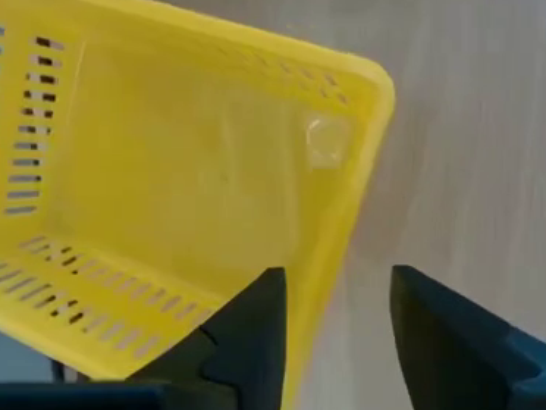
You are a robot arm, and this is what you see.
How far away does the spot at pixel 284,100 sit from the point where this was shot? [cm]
17.9 cm
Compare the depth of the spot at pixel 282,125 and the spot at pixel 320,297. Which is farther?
the spot at pixel 282,125
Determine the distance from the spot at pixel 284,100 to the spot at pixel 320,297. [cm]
8.2 cm
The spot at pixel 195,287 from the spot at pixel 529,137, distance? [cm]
14.2 cm
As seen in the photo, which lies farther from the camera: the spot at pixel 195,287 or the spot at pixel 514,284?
the spot at pixel 195,287
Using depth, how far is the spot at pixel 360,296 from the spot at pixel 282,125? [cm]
7.2 cm
